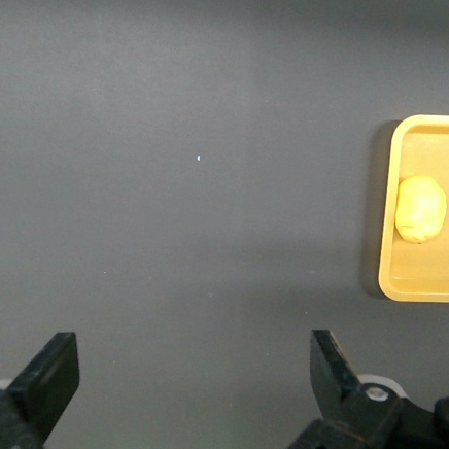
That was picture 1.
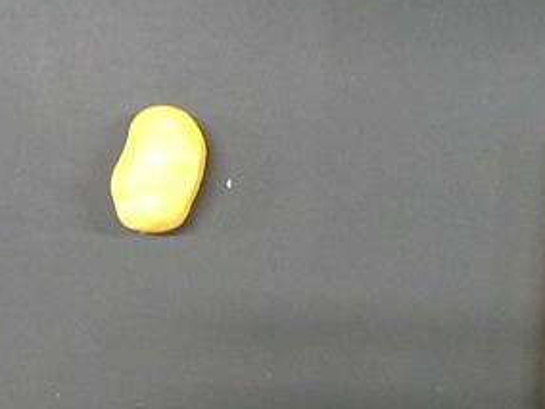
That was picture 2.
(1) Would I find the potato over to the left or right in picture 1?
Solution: right
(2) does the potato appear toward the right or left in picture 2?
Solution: left
